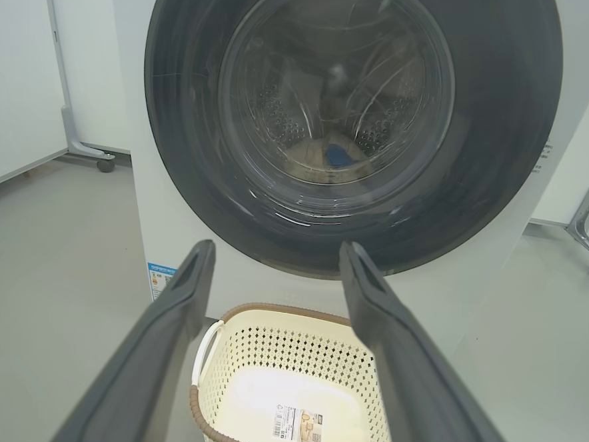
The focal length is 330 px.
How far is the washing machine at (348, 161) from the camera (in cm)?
46.5
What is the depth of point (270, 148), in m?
0.51
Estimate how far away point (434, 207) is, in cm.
42.1
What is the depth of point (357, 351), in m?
0.55
